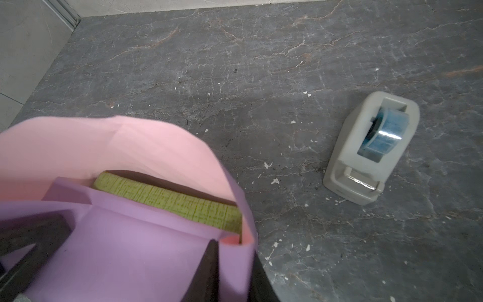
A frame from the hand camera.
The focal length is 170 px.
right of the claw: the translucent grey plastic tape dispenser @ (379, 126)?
yes
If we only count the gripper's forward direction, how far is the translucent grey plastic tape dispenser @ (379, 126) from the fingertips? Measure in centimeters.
10.3 centimeters more.
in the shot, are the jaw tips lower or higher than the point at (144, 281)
In the shot, the jaw tips appear higher than the point at (144, 281).
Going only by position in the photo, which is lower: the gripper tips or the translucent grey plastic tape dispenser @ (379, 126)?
In the photo, the gripper tips appear lower than the translucent grey plastic tape dispenser @ (379, 126).
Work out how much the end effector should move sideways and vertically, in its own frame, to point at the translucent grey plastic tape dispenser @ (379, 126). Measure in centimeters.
You'd move 15.6 centimeters to the right and 3.1 centimeters up.
